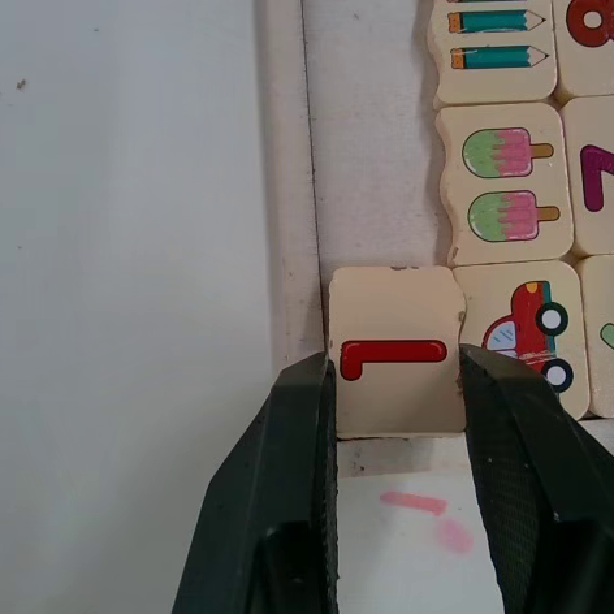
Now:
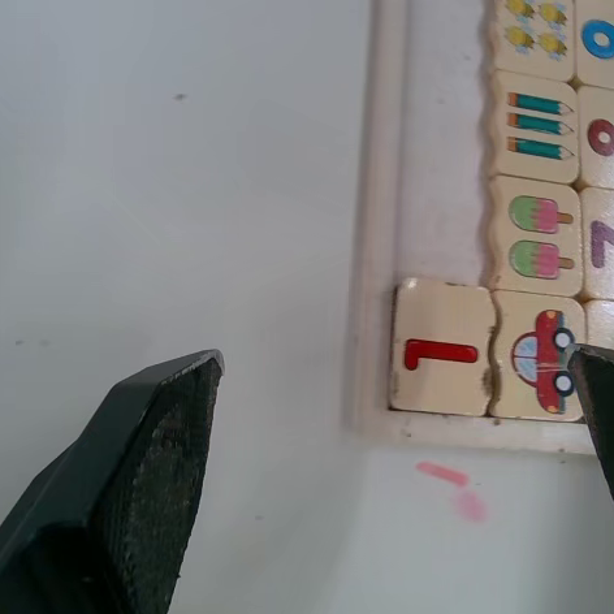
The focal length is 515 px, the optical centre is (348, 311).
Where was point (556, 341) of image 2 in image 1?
[542, 322]
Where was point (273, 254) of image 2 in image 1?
[168, 268]
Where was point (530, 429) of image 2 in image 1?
hidden
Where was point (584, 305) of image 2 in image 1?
[578, 266]
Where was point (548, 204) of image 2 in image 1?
[516, 136]
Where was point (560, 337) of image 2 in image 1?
[547, 316]
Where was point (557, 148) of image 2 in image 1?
[524, 51]
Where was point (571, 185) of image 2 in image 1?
[548, 100]
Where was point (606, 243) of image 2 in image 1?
[604, 175]
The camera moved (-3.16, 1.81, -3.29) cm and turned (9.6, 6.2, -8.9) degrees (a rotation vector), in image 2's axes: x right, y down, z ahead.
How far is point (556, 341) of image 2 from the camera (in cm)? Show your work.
Same point in image 1: (542, 322)
Lens distortion: small
Corrected for the turn = (542, 322) rotated by (-9.6, -6.2, 8.9) degrees = (474, 433)
Disparity in y = 433 - 341 = 92 px
Pixels from centre = 433 - 311 = 122 px
Depth = (focal length * move down - pixels from centre * move ahead) / disparity = (515 * 1.81 - 122 * (-3.29)) / 92 = (932.15 - (-401.38)) / 92 = 1333.53 / 92 = 14.5 cm
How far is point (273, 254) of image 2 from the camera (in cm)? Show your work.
Same point in image 1: (168, 268)
Lens distortion: small
Corrected for the turn = (168, 268) rotated by (-9.6, -6.2, 8.9) degrees = (106, 321)
Disparity in x = 106 - 273 = -167 px
Pixels from centre = 106 - 348 = -242 px
Depth = (focal length * move right - pixels from centre * move ahead) / disparity = (515 * (-3.16) - (-242) * (-3.29)) / (-167) = (-1627.4 - 796.18) / (-167) = -2423.58 / (-167) = 14.5 cm
